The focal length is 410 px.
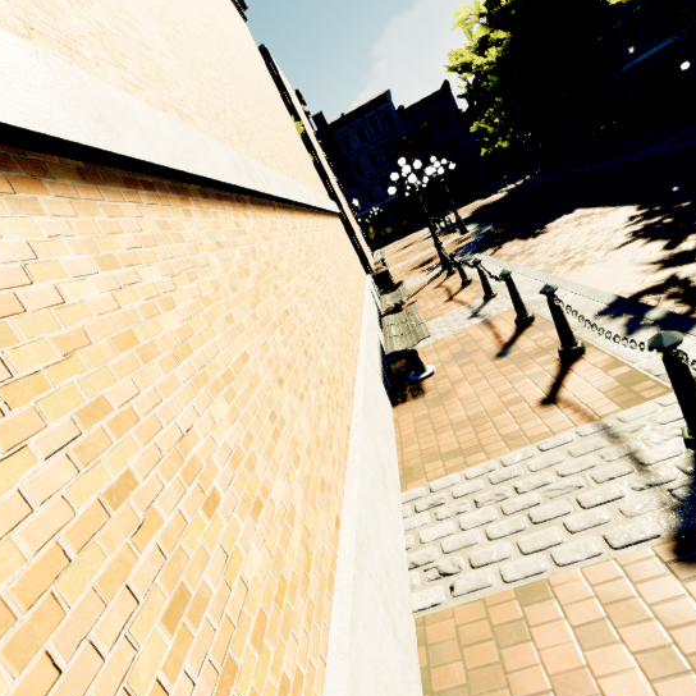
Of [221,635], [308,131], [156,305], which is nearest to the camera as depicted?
[221,635]

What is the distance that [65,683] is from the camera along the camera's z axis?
2.80 feet

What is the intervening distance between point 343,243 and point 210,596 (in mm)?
10196

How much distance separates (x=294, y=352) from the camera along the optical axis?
312 cm

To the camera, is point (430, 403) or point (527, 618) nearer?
point (527, 618)

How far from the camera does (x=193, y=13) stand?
4978mm

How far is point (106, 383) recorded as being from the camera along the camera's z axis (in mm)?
1255

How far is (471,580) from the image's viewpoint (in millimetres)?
2843

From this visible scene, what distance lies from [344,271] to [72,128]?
7.06 meters

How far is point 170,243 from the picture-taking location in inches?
78.1

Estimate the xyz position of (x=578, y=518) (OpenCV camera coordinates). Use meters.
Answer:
(1.56, 1.14, 2.89)

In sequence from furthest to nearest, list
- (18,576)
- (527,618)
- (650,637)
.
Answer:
(527,618) > (650,637) > (18,576)

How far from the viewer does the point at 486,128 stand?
30.1 m

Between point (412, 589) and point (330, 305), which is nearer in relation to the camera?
point (412, 589)

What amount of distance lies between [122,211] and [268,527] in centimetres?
149

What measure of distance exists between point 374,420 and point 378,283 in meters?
9.43

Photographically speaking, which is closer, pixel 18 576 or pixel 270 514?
pixel 18 576

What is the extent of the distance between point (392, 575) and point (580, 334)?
12.8 feet

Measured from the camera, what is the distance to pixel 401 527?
3.48m

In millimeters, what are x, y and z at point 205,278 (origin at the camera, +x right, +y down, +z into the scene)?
(-779, -386, 2192)

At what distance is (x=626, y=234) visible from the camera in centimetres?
834

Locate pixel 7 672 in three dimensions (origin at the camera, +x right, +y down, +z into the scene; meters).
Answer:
(-0.63, 0.59, 0.77)

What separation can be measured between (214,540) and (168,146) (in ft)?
6.56
